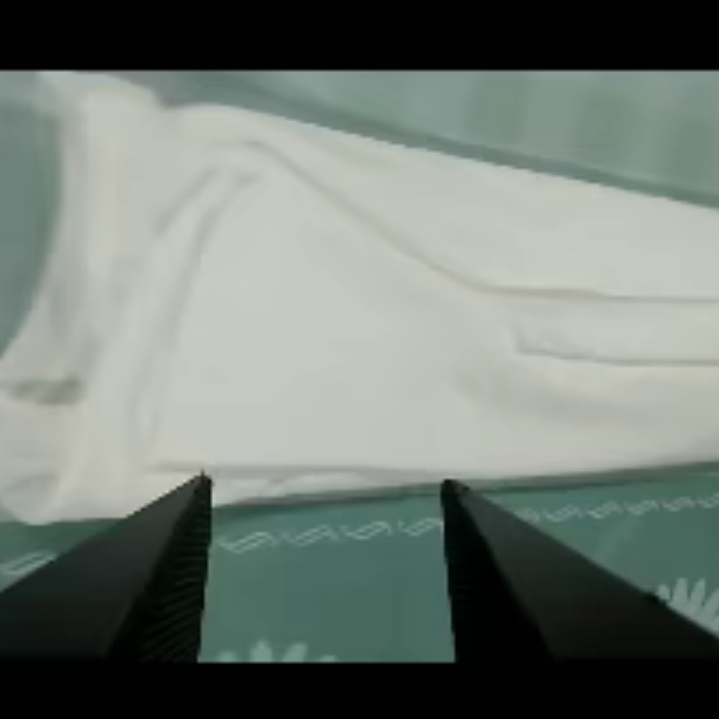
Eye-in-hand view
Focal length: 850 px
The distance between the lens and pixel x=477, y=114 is 18 inches.
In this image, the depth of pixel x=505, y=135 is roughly 18 inches.
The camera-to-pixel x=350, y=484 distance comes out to 17 inches.
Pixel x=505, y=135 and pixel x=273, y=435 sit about 8 inches from each other.
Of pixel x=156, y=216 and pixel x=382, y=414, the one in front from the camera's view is pixel x=156, y=216.
